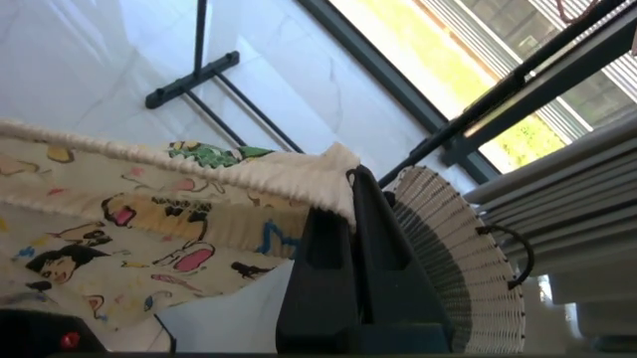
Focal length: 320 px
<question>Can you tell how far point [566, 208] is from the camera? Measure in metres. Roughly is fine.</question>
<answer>It's roughly 1.15 m from the lens.</answer>
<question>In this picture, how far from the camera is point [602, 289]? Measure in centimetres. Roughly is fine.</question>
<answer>Close to 122 cm.</answer>
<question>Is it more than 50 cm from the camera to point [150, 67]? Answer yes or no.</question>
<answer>yes</answer>
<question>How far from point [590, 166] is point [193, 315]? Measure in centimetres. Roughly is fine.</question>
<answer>Around 132 cm, point to point.</answer>
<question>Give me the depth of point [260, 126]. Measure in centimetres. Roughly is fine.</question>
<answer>The depth is 107 cm.</answer>
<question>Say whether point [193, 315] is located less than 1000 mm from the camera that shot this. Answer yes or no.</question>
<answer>yes</answer>
